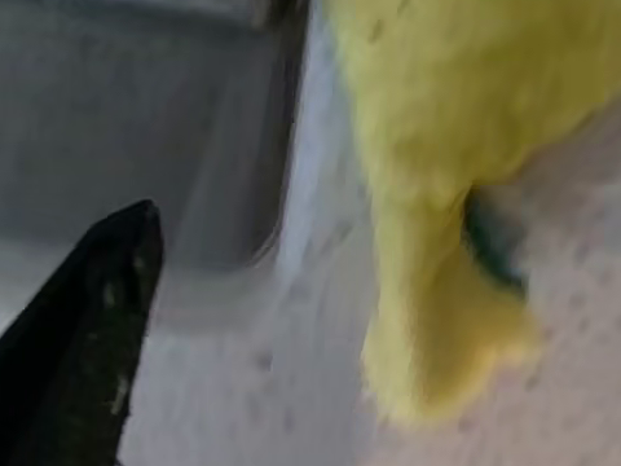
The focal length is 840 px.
Report the depth value at pixel (598, 137). In inches, please.
Answer: 5.3 inches
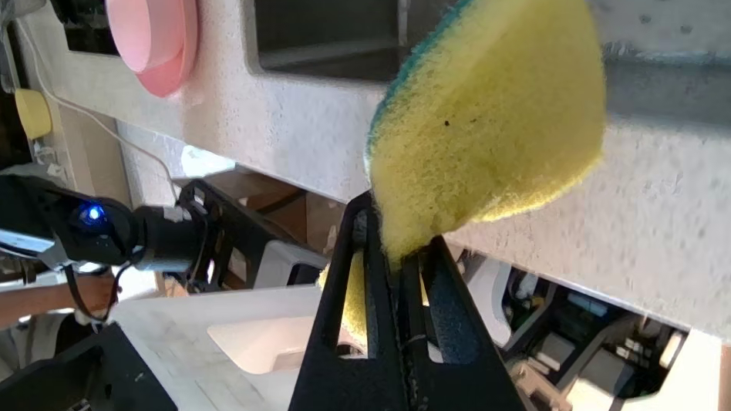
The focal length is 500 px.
Report the depth value at pixel (687, 108). In inches, please.
Answer: 11.0 inches
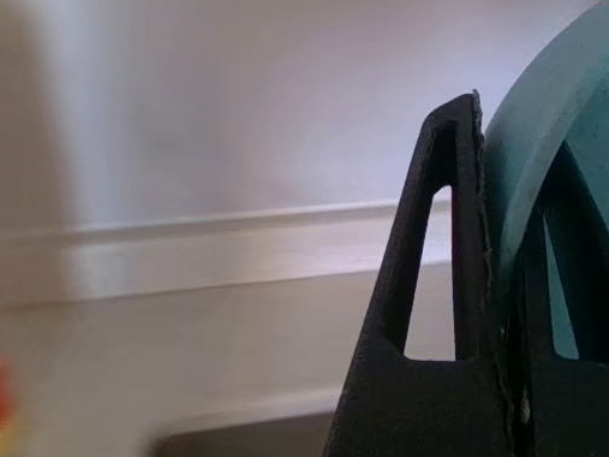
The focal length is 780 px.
Report the depth value at pixel (147, 296). In inches, please.
Answer: 19.6 inches
